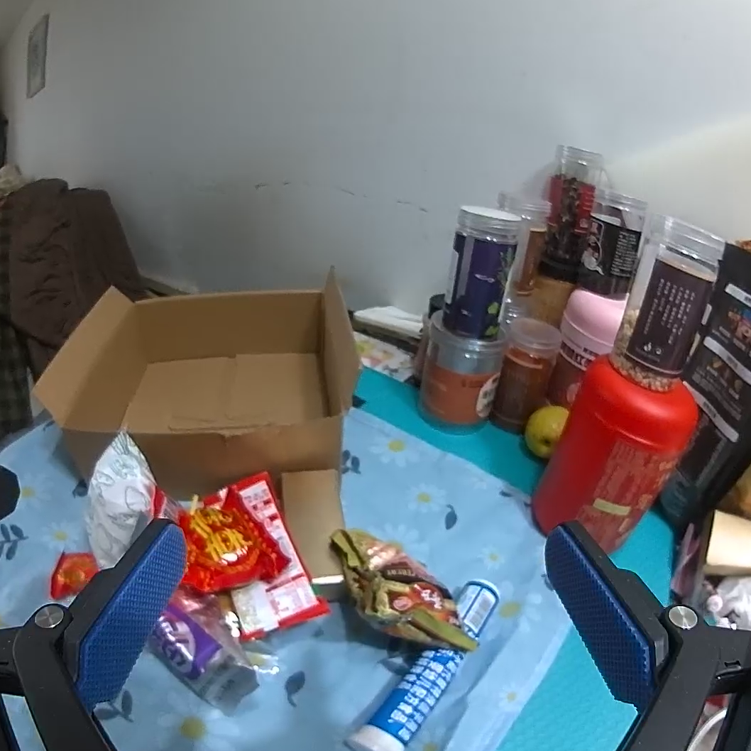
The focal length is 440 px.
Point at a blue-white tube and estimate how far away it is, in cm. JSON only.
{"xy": [412, 695], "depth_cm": 20.9}
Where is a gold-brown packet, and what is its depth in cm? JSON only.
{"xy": [395, 583], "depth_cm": 23.3}
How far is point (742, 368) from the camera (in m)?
0.259
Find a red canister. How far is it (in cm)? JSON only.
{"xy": [608, 461], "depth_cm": 27.6}
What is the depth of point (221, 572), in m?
0.231
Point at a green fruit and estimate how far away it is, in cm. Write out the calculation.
Position in the image: (546, 431)
Endpoints: (531, 454), (556, 404)
Span in pixels = √((556 − 531)² + (454 − 404)²) = 56 px
True span ≈ 5.7 cm
Distance = focal length × true span / span in pixels = 440 × 5.7 / 56 = 44.8 cm
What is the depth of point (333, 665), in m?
0.244
